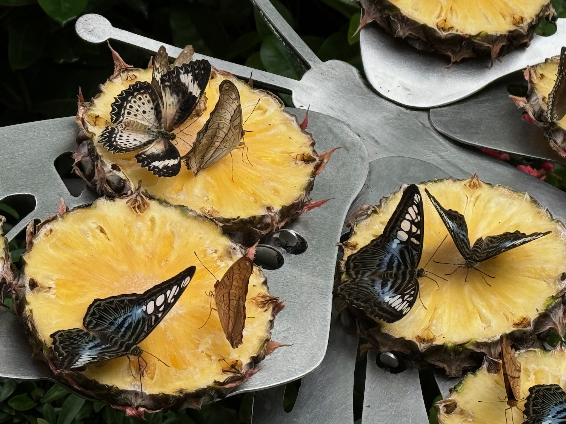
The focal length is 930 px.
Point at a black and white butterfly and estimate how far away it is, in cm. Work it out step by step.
Location: (117, 325)
Endpoints: (54, 362), (194, 273)
Size in the image = √((194 − 54)² + (362 − 273)²) = 166 px
Physical size ≈ 7.5 cm
Depth = focal length × physical size ÷ size in the image = 930 × 7.5 ÷ 166 = 42.0 cm
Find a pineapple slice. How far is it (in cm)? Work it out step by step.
Location: (136, 268)
Endpoints: (30, 234), (254, 365)
Size in the image = √((254 − 30)² + (365 − 234)²) = 259 px
Physical size ≈ 12.5 cm
Depth = focal length × physical size ÷ size in the image = 930 × 12.5 ÷ 259 = 44.9 cm
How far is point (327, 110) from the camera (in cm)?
58.8
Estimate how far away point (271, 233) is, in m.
0.50
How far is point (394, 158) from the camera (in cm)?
56.5
